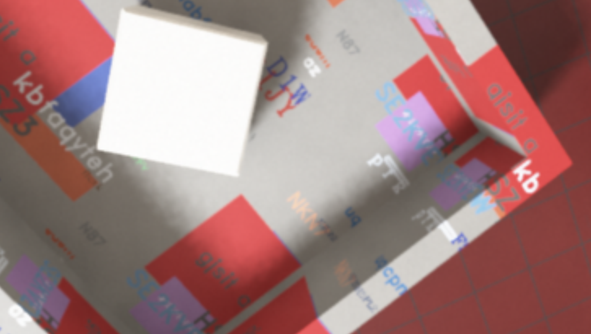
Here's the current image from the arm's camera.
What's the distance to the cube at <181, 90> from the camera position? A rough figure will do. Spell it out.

six inches

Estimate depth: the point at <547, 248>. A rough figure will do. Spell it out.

eight inches

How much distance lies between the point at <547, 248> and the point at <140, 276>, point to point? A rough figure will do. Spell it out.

five inches

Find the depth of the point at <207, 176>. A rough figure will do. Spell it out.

eight inches

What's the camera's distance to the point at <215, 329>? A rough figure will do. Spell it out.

eight inches

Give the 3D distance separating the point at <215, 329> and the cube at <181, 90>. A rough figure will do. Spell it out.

three inches

